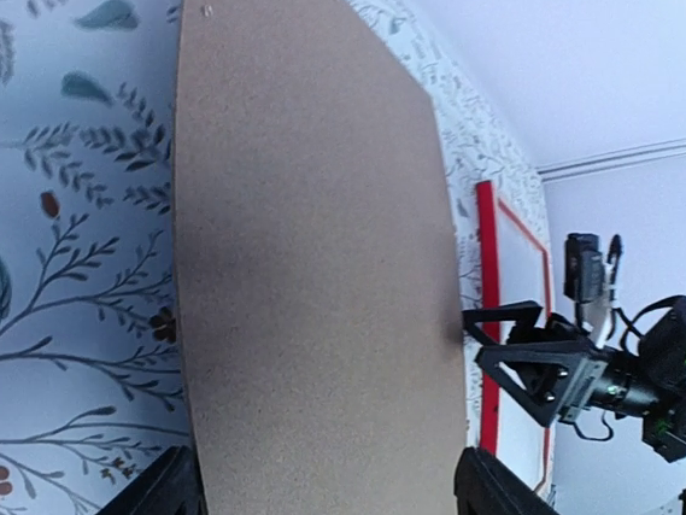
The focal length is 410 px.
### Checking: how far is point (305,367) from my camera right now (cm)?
About 15.9cm

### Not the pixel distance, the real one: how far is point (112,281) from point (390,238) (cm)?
About 16.0cm

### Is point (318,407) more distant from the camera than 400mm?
No

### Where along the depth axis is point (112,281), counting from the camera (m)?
About 0.131m

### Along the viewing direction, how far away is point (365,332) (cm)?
About 20.4cm

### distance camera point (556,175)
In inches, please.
About 34.3in

